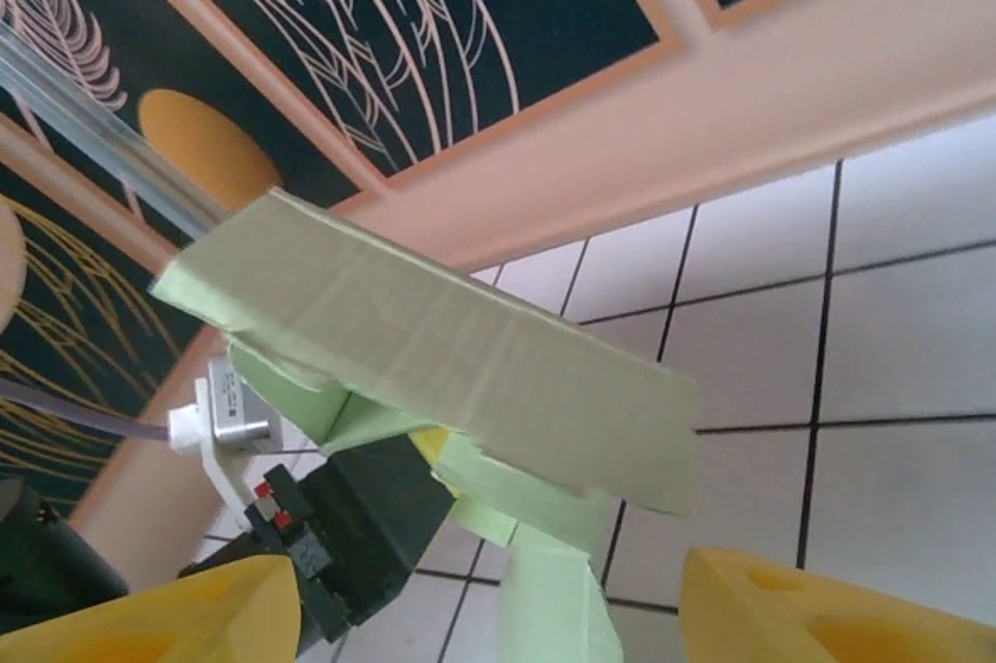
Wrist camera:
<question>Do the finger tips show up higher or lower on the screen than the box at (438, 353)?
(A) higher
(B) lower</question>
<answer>B</answer>
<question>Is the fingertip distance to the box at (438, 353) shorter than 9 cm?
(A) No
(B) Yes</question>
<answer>B</answer>
